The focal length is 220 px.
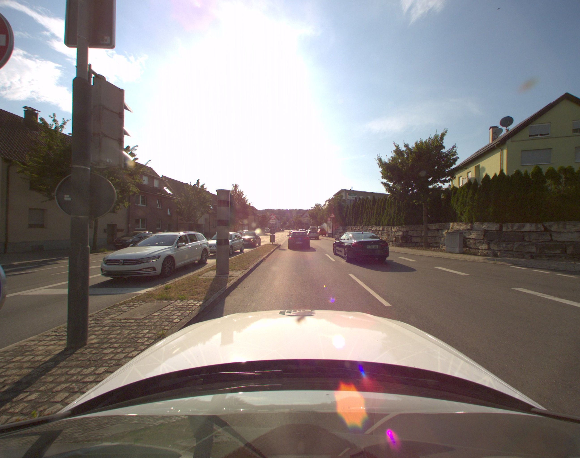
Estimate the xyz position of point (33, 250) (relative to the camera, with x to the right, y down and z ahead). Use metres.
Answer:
(-18.44, 1.58, 15.34)

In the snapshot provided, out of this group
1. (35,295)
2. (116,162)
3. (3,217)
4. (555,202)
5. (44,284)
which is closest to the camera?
(116,162)

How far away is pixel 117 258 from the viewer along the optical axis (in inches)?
253

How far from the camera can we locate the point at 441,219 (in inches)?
637

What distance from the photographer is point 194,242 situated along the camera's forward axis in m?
9.70

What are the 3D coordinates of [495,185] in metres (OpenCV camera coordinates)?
(10.64, -2.19, 11.47)

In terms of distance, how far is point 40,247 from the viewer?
620 inches

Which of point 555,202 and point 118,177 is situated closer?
point 555,202

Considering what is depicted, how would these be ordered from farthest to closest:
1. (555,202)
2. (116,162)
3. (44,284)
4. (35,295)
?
(555,202)
(44,284)
(35,295)
(116,162)

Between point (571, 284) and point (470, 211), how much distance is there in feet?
27.8

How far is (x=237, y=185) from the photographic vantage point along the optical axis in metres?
47.0

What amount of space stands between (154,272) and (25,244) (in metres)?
16.5

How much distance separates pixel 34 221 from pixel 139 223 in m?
9.69

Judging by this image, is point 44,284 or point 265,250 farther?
point 265,250

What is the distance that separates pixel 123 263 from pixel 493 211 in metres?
16.4

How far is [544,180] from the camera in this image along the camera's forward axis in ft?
33.3

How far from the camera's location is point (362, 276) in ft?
22.7

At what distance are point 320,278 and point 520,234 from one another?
34.1 ft

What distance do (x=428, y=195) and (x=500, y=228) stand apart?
3894 millimetres

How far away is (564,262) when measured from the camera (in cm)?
829

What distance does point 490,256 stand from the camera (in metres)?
10.5

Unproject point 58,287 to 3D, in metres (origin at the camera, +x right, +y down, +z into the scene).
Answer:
(-6.76, 1.68, 6.22)
